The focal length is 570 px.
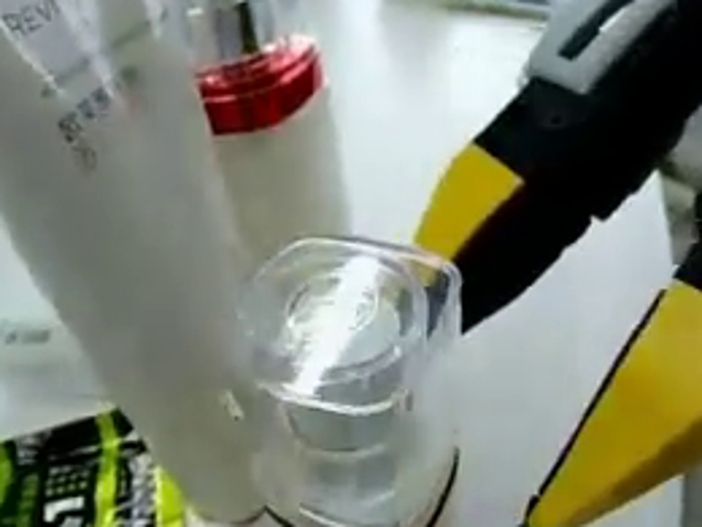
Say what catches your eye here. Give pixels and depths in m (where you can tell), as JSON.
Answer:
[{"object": "small clear-capped bottle", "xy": [346, 390]}, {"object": "red-collared pump bottle", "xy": [265, 87], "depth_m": 0.119}, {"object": "white tube", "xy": [95, 141], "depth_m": 0.078}]

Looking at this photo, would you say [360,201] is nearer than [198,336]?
No

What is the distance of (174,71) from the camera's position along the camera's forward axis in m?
0.097

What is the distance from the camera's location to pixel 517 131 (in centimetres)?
11.3

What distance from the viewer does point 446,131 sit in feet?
1.221

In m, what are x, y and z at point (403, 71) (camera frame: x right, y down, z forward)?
(0.046, -0.166, 0.474)

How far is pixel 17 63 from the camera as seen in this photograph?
2.50 inches

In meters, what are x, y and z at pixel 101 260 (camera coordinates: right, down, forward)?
(-0.038, -0.001, 0.083)

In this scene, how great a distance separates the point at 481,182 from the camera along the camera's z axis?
0.371 feet

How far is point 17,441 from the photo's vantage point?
20.3 cm

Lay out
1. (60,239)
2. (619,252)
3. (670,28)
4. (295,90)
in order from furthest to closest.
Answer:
(619,252) → (295,90) → (670,28) → (60,239)

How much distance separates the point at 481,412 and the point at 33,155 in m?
0.170

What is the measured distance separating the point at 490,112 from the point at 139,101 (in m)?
0.341

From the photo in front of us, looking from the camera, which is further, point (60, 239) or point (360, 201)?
point (360, 201)

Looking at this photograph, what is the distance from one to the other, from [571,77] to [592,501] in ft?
0.269

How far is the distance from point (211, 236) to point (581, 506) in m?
0.081

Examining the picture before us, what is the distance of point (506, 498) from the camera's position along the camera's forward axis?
16.8cm

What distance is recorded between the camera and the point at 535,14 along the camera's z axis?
0.601 m
